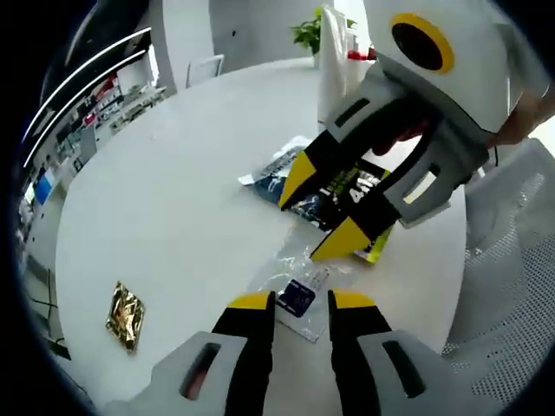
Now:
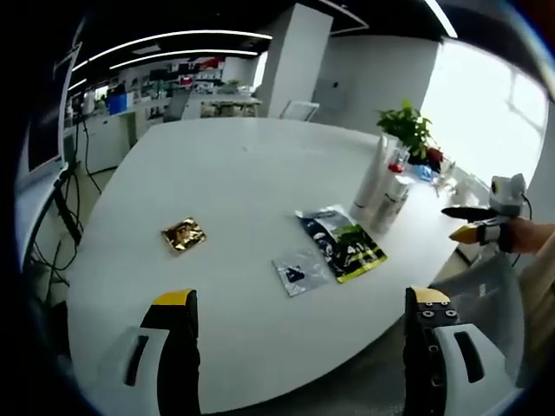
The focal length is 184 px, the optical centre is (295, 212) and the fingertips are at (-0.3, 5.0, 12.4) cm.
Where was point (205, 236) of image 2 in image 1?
[142, 303]
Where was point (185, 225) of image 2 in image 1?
[118, 300]
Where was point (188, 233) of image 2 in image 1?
[126, 310]
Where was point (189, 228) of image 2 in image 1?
[123, 301]
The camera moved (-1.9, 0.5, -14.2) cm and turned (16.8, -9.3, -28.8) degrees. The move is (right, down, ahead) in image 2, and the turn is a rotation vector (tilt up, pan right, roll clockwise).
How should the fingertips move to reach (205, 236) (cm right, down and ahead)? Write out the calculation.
Match in image 1: (142, 303)
Lens distortion: too large to triangulate
Depth by eye ≈ 26.1 cm
Right of the camera ≈ -13.9 cm
Down from the camera ≈ 3.7 cm
Offset = (right, down, depth) - fingertips = (-13.9, 3.7, 26.1) - (-0.3, 5.0, 12.4) = (-13.6, -1.3, 13.7) cm
Would the fingertips close on that exact spot? no
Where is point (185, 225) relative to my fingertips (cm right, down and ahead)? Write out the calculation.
Match in image 1: (118, 300)
Lens distortion: too large to triangulate
Depth by eye ≈ 26.5 cm
Right of the camera ≈ -18.3 cm
Down from the camera ≈ 2.2 cm
Offset = (right, down, depth) - fingertips = (-18.3, 2.2, 26.5) - (-0.3, 5.0, 12.4) = (-18.0, -2.8, 14.1) cm
Would the fingertips close on that exact spot? no
